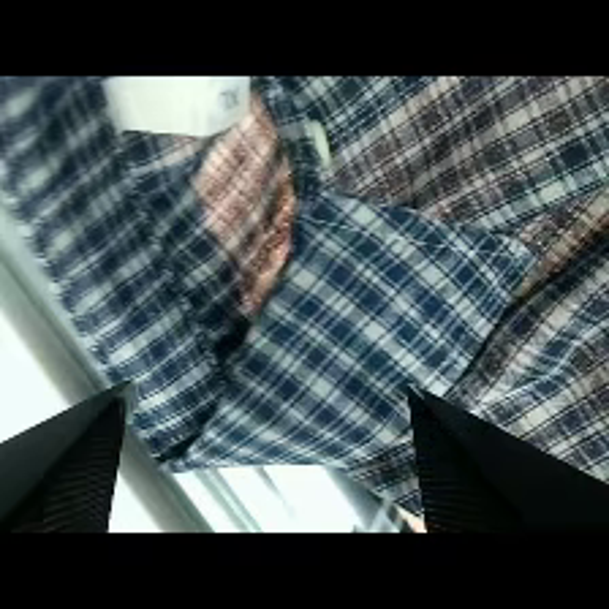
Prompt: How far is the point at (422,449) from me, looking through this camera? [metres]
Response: 0.153

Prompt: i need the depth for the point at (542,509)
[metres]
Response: 0.098

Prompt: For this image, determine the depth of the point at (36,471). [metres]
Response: 0.112

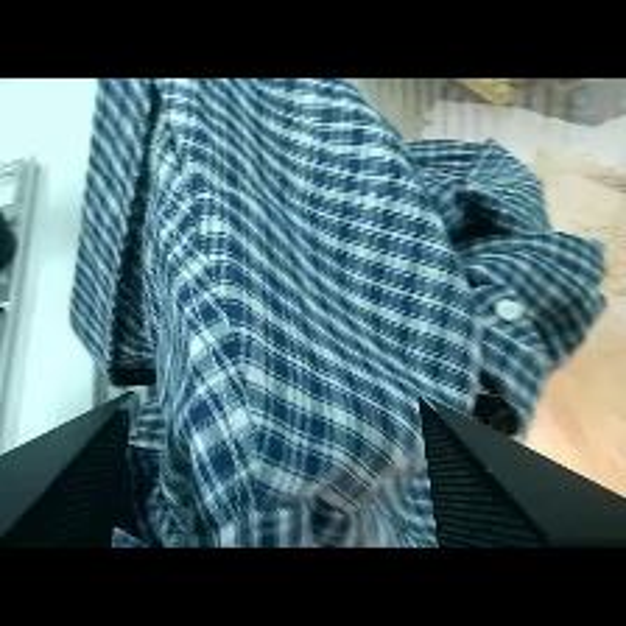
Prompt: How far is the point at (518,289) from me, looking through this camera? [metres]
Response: 0.403

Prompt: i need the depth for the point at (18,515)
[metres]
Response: 0.105

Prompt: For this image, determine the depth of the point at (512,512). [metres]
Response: 0.109

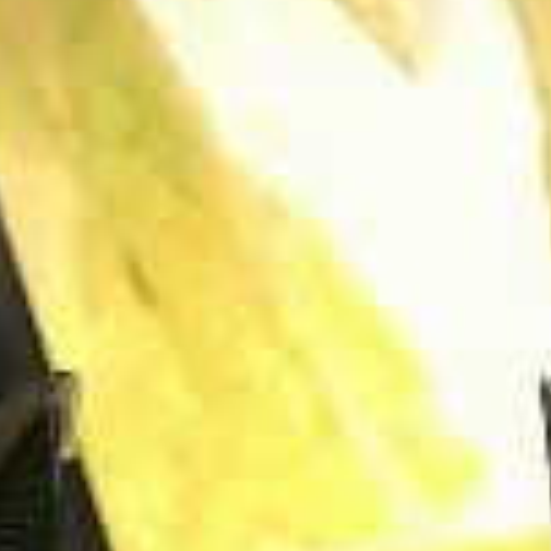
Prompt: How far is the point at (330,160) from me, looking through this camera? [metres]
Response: 0.546

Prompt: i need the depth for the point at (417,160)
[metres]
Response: 0.540

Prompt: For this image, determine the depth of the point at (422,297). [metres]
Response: 0.512

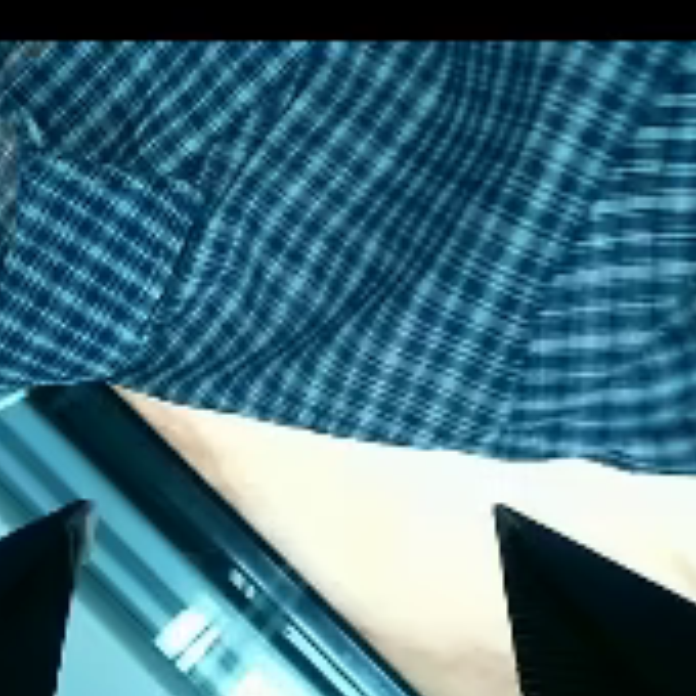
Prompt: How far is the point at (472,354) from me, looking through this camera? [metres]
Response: 0.338

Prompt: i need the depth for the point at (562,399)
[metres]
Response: 0.336

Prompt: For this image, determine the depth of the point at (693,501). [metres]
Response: 0.343

